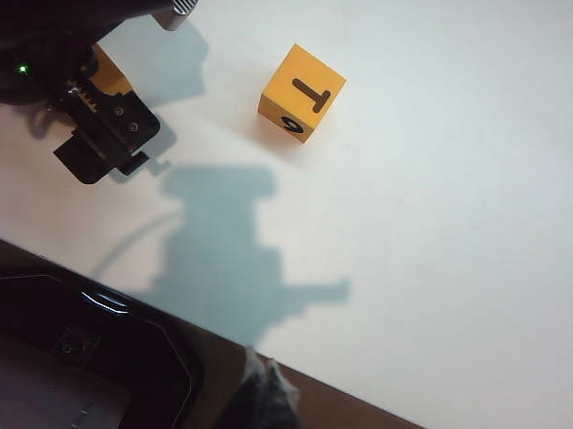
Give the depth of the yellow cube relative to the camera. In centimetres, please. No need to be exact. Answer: 34
